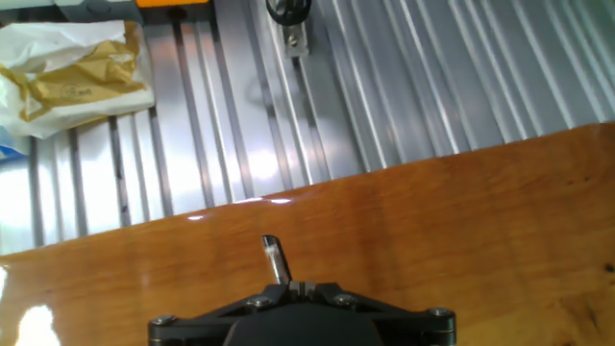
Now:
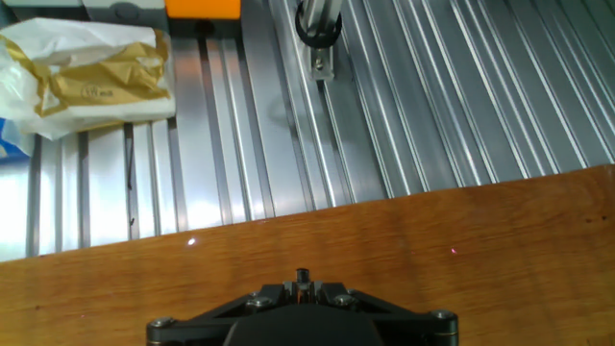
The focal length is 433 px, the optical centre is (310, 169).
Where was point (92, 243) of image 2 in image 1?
[90, 230]
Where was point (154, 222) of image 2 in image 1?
[142, 207]
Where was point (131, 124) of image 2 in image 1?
[114, 117]
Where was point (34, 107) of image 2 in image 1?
[18, 113]
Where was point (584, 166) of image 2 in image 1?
[570, 125]
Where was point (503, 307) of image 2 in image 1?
[474, 271]
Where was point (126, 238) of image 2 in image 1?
[119, 225]
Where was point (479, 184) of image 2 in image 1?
[456, 151]
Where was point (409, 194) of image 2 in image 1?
[385, 166]
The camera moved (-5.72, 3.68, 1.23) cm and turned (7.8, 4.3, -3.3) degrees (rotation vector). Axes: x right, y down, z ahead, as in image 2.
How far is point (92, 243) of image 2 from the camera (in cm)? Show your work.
Match in image 1: (90, 230)
Lens distortion: small
With the camera's turn undone = (90, 230) rotated by (-7.8, -4.3, 3.3) degrees = (35, 281)
Shift in x = 35 - 92 = -57 px
Pixels from centre = 35 - 310 = -275 px
Depth = (focal length × move right - pixels from centre × move ahead) / shift = (433 × (-5.72) - (-275) × 1.23) / (-57) = (-2476.76 - (-338.25)) / (-57) = -2138.51 / (-57) = 37.5 cm
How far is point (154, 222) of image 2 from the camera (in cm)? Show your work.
Match in image 1: (142, 207)
Lens distortion: small
With the camera's turn undone = (142, 207) rotated by (-7.8, -4.3, 3.3) degrees = (96, 258)
Shift in x = 96 - 154 = -58 px
Pixels from centre = 96 - 310 = -214 px
Depth = (focal length × move right - pixels from centre × move ahead) / shift = (433 × (-5.72) - (-214) × 1.23) / (-58) = (-2476.76 - (-263.22)) / (-58) = -2213.54 / (-58) = 38.2 cm
